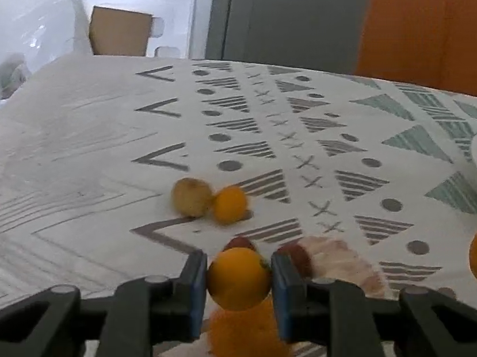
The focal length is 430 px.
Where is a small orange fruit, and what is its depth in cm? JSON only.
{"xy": [237, 278], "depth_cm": 13.6}
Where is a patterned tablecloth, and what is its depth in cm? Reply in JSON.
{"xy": [44, 150], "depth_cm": 32.4}
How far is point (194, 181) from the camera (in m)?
0.288
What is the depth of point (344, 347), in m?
0.072
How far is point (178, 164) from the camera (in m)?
0.333
